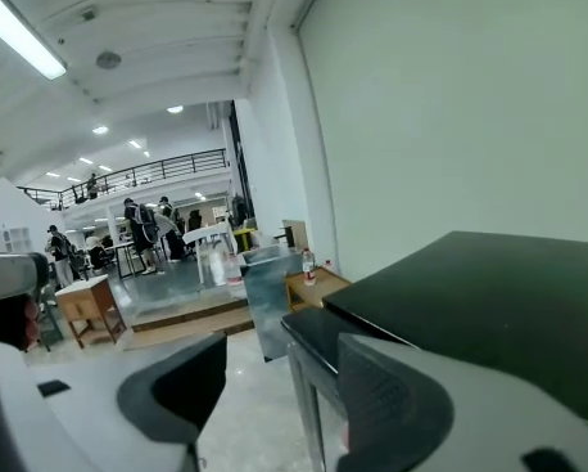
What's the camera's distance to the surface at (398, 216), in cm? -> 89.1 cm
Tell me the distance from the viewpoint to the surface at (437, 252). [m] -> 0.251 m
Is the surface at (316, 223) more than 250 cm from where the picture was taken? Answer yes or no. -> no
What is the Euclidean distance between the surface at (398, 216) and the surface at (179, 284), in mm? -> 3299 mm
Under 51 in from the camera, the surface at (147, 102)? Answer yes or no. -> no
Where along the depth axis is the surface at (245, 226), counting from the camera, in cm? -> 406.8 cm
